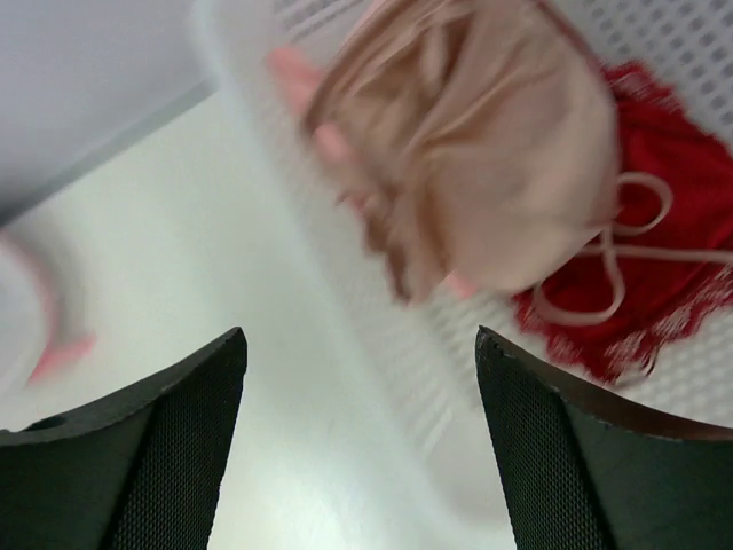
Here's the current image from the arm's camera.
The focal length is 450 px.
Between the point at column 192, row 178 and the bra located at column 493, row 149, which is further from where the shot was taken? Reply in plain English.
Between the point at column 192, row 178 and the bra located at column 493, row 149, the one that lies farther from the camera is the point at column 192, row 178.
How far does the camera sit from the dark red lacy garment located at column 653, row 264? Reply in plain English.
The z-distance from the camera to the dark red lacy garment located at column 653, row 264 is 0.253 metres.
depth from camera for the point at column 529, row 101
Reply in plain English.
Along the camera's viewing axis, the point at column 529, row 101 is 0.221 metres out.
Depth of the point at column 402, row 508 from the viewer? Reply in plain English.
Looking through the camera, the point at column 402, row 508 is about 0.310 metres away.
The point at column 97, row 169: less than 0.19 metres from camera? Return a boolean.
False
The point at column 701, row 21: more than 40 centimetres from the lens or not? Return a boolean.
False
